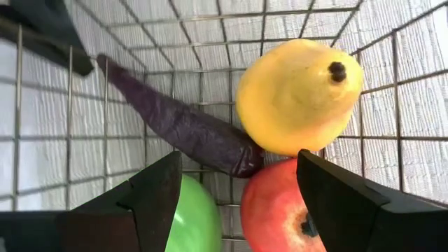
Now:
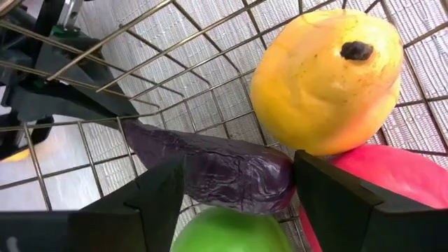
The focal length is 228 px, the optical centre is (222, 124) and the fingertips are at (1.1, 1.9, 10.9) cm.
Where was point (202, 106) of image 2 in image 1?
[186, 83]
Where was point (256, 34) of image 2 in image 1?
[260, 39]
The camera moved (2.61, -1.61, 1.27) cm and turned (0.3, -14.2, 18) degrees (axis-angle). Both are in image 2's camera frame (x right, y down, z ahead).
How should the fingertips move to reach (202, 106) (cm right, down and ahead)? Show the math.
In image 1: (186, 83)
Lens distortion: small
Corrected for the turn = (186, 83) rotated by (-0.3, 14.2, -18) degrees = (231, 89)
Disparity in x = 231 - 202 = 29 px
Pixels from centre = 231 - 222 = 9 px
Depth = (focal length * move right - pixels from centre * move ahead) / disparity = (228 * 2.61 - 9 * 1.27) / 29 = (595.08 - 11.43) / 29 = 583.65 / 29 = 20.1 cm
Right of the camera = (x - centre x) * depth / focal length = (202 - 222) * 20.1 / 228 = -1.8 cm
Down from the camera = (y - centre y) * depth / focal length = (106 - 124) * 20.1 / 228 = -1.6 cm
Offset = (right, down, depth) - fingertips = (-1.8, -1.6, 20.1) - (1.1, 1.9, 10.9) = (-2.9, -3.5, 9.2) cm
Would the fingertips close on that exact spot? no
